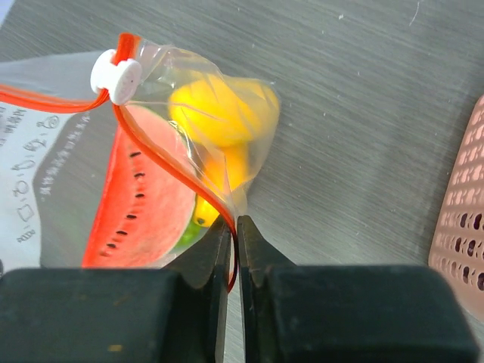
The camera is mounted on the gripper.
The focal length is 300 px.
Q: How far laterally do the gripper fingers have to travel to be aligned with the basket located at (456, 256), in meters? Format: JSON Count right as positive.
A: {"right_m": 0.206}
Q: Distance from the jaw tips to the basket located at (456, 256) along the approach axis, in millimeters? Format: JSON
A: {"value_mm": 43}
